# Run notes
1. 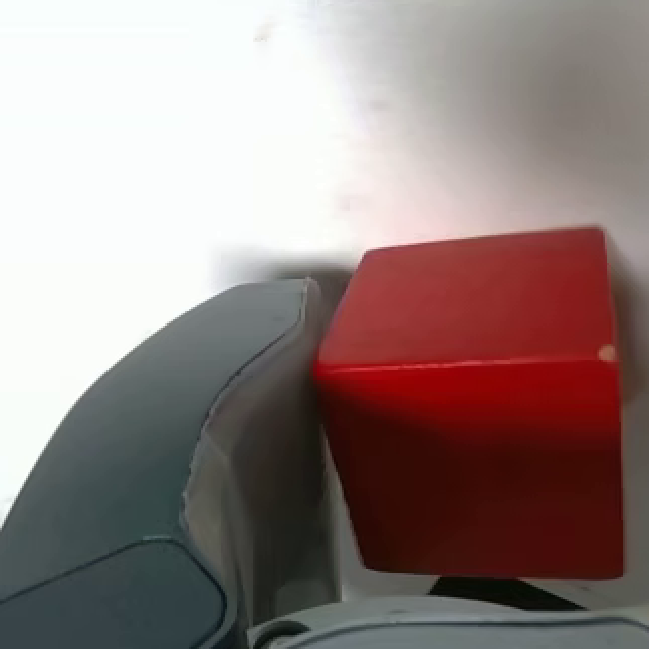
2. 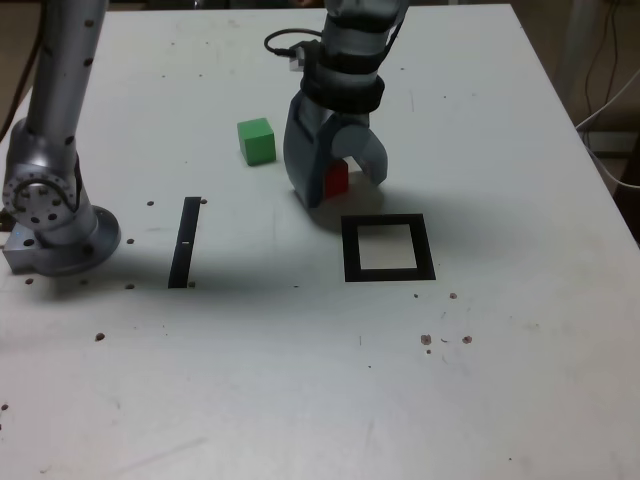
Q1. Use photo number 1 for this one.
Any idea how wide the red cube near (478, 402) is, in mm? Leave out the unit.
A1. 40

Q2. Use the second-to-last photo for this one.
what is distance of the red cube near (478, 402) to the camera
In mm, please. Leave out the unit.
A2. 103

